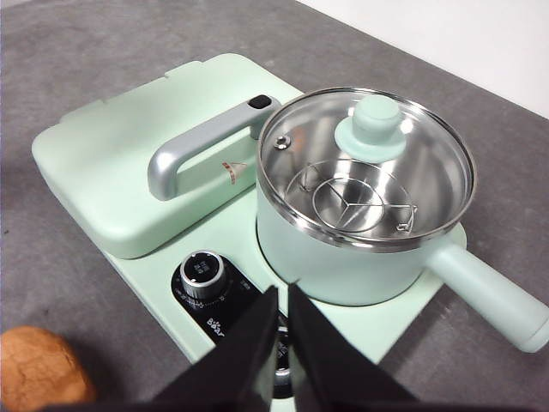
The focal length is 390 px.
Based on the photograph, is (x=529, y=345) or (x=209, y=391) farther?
(x=529, y=345)

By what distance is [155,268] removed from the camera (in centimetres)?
31.6

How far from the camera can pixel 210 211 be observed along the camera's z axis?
0.351m

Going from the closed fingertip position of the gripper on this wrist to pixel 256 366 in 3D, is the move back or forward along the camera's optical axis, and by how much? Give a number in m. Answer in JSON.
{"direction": "back", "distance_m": 0.045}

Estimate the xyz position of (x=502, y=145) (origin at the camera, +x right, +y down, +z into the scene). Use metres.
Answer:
(0.300, -0.081, 0.528)

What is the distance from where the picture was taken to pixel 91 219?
1.014 feet

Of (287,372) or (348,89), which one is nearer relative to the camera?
(287,372)

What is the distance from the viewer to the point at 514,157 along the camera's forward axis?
0.514m

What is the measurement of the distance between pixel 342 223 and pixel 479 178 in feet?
0.911

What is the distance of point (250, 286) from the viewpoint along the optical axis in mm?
312

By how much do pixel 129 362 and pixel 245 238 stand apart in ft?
0.462

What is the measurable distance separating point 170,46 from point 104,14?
168 mm

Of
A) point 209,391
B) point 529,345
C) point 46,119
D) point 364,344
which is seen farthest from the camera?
point 46,119

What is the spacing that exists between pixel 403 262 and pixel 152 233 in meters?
0.194

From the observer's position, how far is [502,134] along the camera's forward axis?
543 millimetres

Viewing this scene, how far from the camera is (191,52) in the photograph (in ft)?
2.088

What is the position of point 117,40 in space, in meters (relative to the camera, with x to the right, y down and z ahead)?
(-0.273, -0.273, 0.646)

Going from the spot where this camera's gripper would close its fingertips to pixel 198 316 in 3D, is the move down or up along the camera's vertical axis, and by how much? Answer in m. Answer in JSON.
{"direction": "down", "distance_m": 0.055}

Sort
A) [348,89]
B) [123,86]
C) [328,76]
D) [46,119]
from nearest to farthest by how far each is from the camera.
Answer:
1. [348,89]
2. [46,119]
3. [123,86]
4. [328,76]

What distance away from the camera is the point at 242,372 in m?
0.074

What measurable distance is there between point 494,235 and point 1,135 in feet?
1.977

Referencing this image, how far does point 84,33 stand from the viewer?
0.655m

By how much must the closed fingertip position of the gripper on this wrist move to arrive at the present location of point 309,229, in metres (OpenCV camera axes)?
(0.017, -0.014, 0.126)

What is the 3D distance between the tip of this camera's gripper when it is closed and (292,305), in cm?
1.9

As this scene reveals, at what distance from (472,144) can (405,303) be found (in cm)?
31.0

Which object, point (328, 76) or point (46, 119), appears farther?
point (328, 76)

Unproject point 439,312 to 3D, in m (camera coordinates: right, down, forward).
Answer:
(0.150, 0.102, 0.368)
